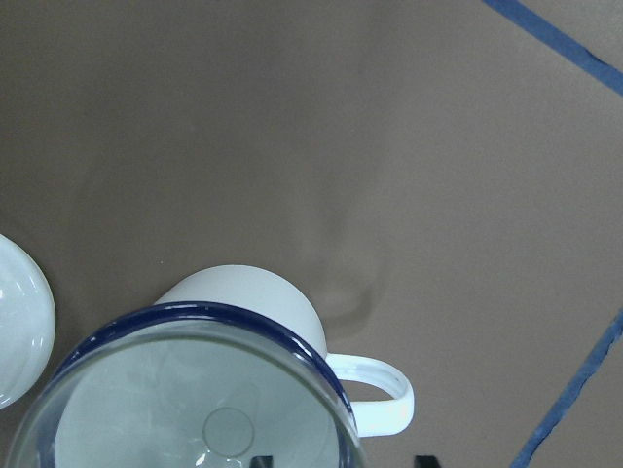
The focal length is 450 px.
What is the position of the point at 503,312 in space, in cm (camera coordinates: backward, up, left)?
(-24.7, -4.1, -10.5)

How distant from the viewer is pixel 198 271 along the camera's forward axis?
0.785 feet

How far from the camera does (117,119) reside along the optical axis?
230 millimetres

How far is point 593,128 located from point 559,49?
4.4 centimetres

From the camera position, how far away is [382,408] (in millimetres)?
189

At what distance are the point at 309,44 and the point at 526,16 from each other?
111 mm

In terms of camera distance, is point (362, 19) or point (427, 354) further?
point (427, 354)

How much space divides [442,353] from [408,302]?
3.5cm

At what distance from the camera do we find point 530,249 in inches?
9.57

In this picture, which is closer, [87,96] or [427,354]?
[87,96]

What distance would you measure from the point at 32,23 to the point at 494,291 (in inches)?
10.77

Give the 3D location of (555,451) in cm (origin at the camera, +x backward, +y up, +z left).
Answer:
(-25.8, -12.3, -13.9)

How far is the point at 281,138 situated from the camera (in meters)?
0.233

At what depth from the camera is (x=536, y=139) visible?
0.773 ft

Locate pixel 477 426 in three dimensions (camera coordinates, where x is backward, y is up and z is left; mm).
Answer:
(-255, -107, -93)

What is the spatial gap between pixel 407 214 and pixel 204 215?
106 mm

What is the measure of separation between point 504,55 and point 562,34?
0.031 metres

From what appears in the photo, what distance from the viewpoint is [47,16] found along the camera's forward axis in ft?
0.730

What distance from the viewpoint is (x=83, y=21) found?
0.732 feet

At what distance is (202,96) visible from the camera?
9.02 inches
